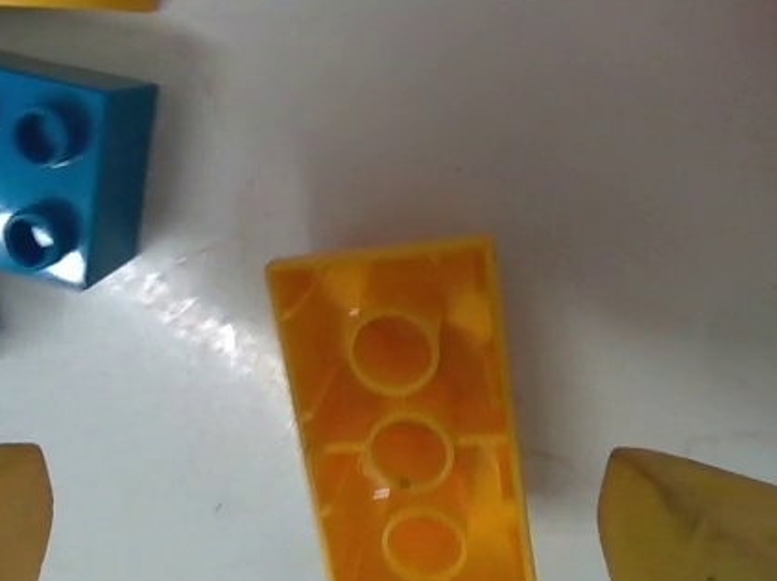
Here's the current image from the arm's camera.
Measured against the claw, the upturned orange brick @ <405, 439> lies right.
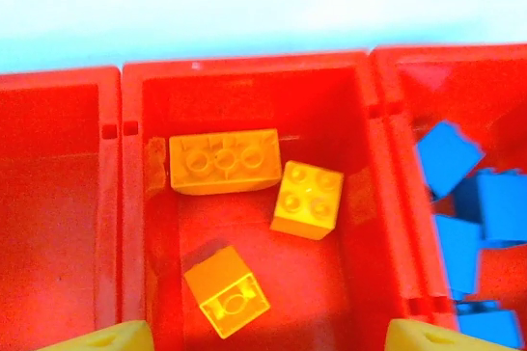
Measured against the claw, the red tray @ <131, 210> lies left.
